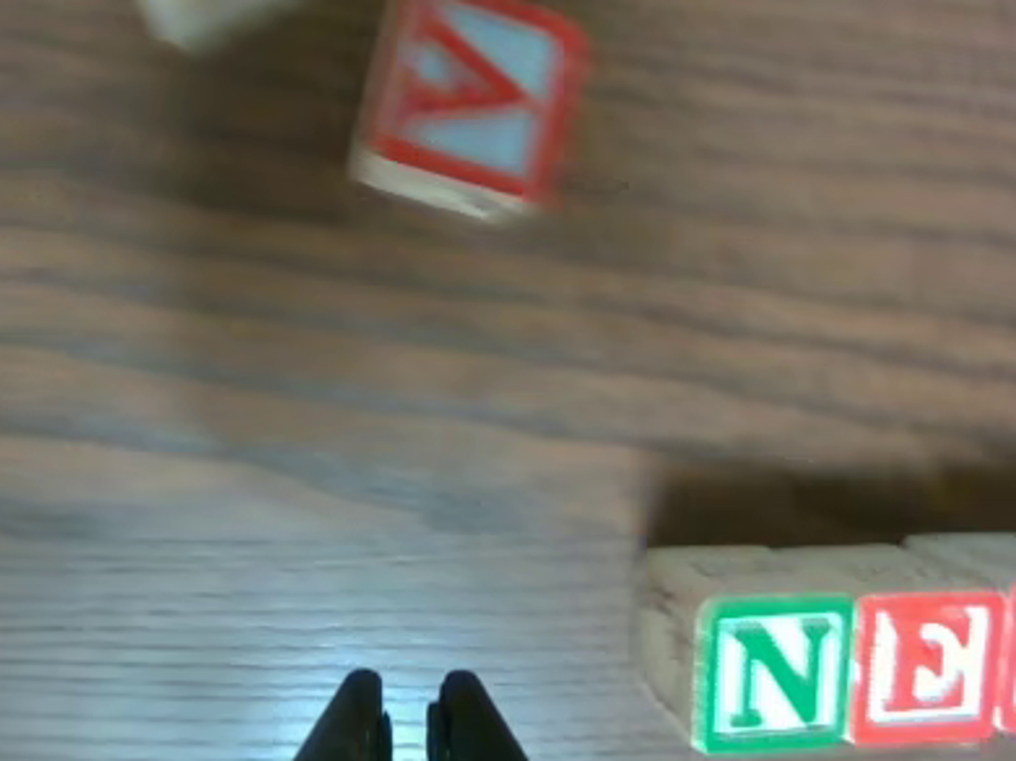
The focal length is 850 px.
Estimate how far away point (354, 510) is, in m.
0.170
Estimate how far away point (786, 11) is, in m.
0.165
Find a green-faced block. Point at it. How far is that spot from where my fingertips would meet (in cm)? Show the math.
Where the fingertips would meet: at (395, 720), depth ≈ 9.5 cm
Green-faced block: at (775, 640), depth ≈ 15.1 cm
Ahead = object depth - fingertip depth = 15.1 - 9.5 = 5.6 cm
Right of the fingertips ≈ 6.8 cm
Down from the fingertips ≈ 0.6 cm
Straight-line distance = sqrt(ahead^2 + right^2 + down^2) = sqrt(5.6^2 + 6.8^2 + 0.6^2) = 8.8 cm
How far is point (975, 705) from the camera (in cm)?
15.8
